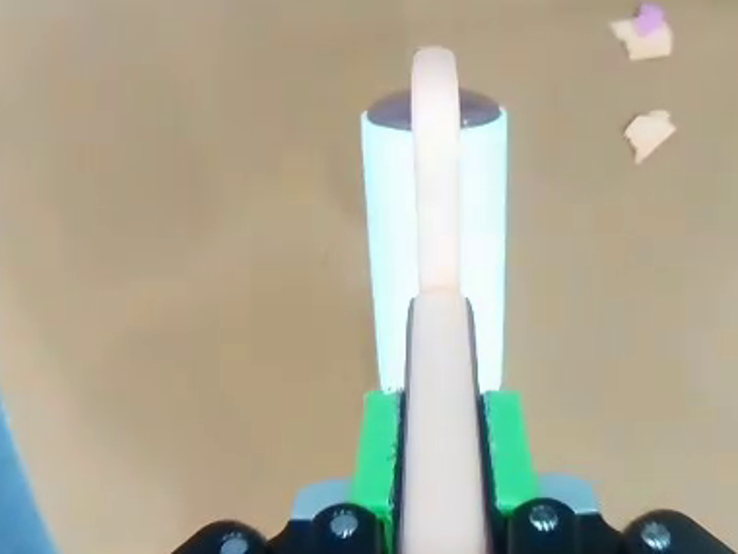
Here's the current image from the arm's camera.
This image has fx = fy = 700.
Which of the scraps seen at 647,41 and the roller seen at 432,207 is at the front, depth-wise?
The roller, by the look of it.
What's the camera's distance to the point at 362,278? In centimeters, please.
That's 36.0 centimeters.
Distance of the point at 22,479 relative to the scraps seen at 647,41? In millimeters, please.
Roughly 1251 millimeters in a straight line.
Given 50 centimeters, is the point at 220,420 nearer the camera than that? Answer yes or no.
yes
